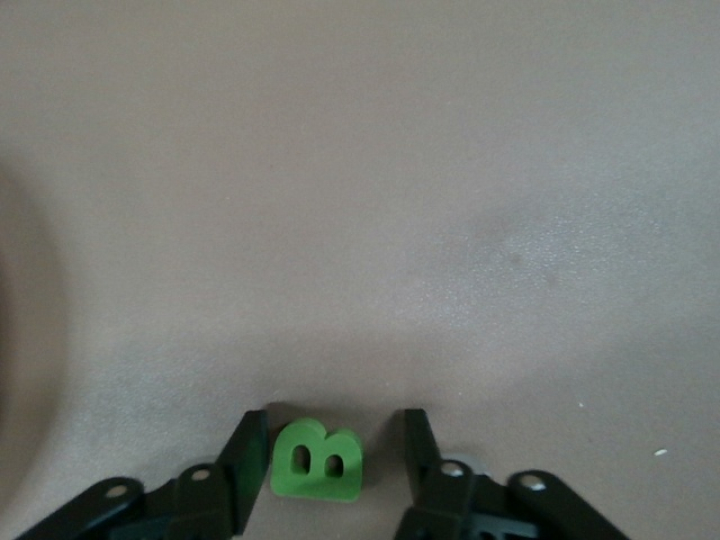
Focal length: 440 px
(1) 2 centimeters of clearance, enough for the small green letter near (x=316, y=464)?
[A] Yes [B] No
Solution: B
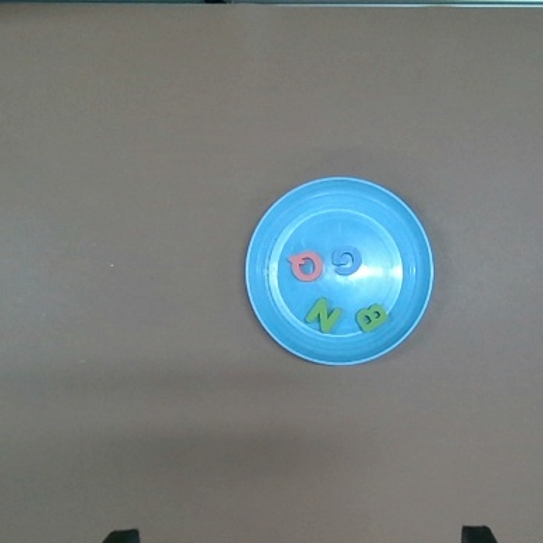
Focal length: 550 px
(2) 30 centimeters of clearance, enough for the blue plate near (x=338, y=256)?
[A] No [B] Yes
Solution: B
